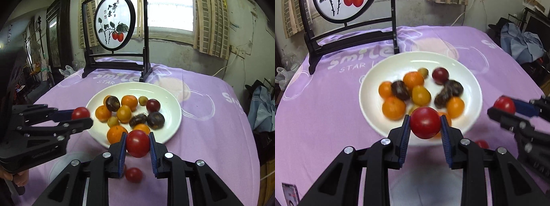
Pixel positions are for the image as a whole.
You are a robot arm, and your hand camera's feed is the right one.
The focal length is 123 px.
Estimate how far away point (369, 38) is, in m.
0.377
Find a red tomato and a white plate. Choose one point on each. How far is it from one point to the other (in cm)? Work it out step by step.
Red tomato: pixel (425, 122), depth ~ 10.2 cm
White plate: pixel (387, 69), depth ~ 29.6 cm
Offset in the image plane ~ 12.3 cm
Depth offset = 29.6 - 10.2 = 19.4 cm
Straight-line distance = sqrt(offset in the image plane**2 + depth offset**2) = sqrt(12.3**2 + 19.4**2) = 23.0 cm
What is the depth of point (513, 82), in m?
0.310
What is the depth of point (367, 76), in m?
0.253
